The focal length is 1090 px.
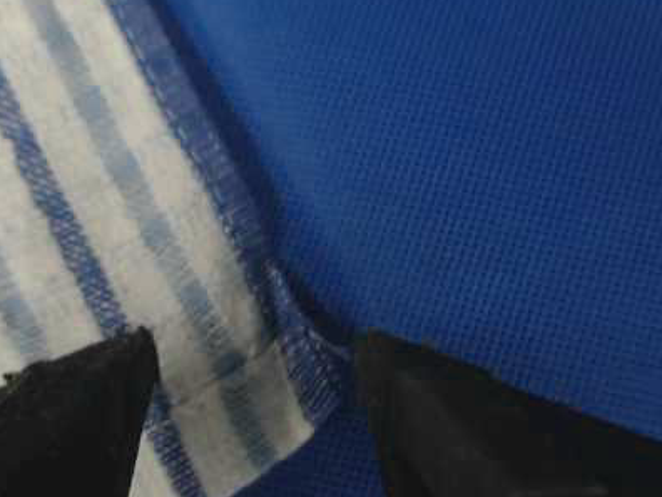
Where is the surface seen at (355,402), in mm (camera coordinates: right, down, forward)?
(4, 26, 182)

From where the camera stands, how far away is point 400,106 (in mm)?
192

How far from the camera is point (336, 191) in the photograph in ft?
0.622

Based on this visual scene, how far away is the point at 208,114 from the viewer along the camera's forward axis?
0.196 m

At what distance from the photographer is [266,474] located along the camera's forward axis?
18.0 cm

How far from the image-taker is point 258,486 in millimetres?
179

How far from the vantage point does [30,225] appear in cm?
18.9

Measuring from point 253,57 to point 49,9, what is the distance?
0.039 m

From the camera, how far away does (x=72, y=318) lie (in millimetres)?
185

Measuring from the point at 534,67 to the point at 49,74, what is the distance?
0.283 feet

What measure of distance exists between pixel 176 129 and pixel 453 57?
5.1 cm

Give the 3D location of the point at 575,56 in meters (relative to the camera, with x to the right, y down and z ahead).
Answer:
(0.043, -0.034, 0.196)

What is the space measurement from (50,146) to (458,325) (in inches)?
3.08

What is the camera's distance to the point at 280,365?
185mm

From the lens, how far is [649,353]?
186 millimetres

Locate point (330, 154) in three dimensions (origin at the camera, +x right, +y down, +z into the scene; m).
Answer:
(0.000, -0.016, 0.191)
